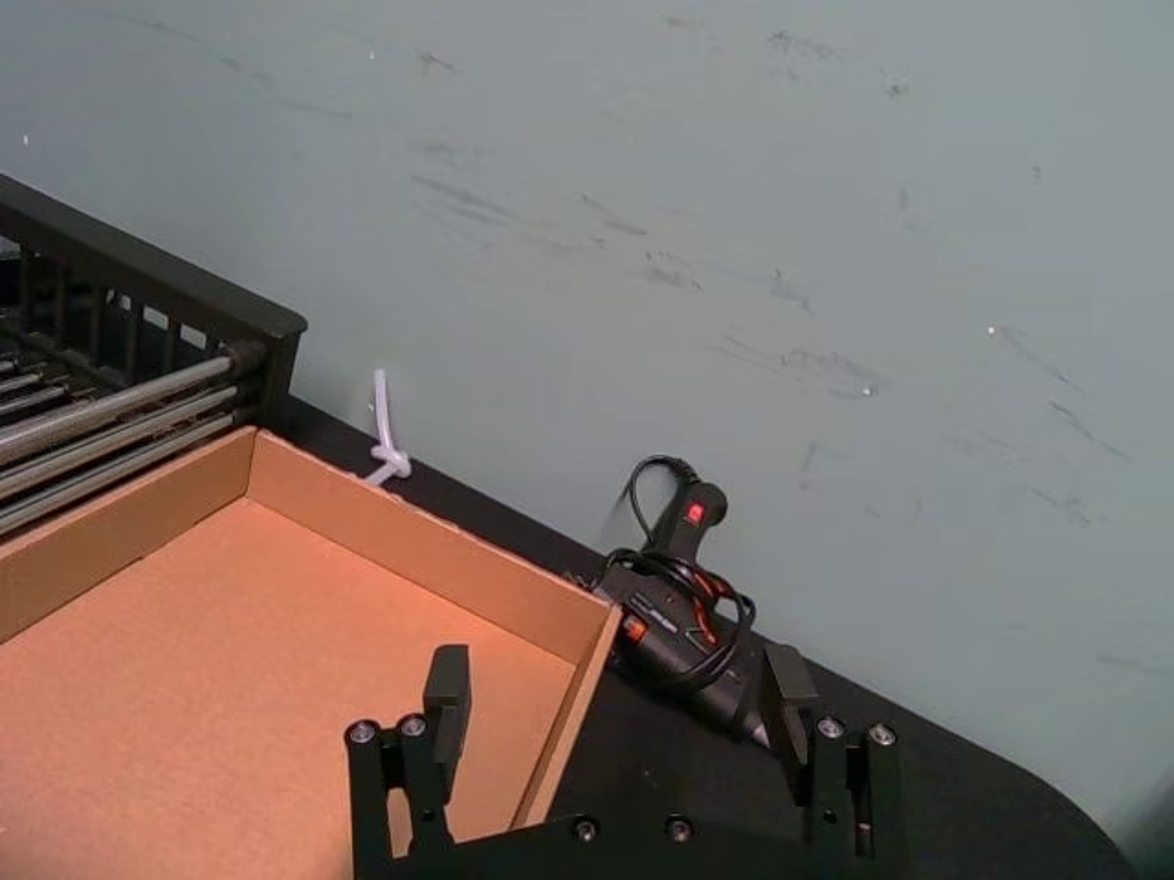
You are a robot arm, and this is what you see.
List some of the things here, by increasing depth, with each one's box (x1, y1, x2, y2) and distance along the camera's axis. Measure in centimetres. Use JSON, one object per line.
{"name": "cardboard box", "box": [0, 429, 616, 880], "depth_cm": 27.5}
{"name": "black heat gun", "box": [594, 456, 770, 748], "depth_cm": 34.0}
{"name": "black rack with metal rods", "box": [0, 174, 306, 539], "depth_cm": 38.7}
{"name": "white plastic tube", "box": [367, 368, 411, 486], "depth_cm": 41.8}

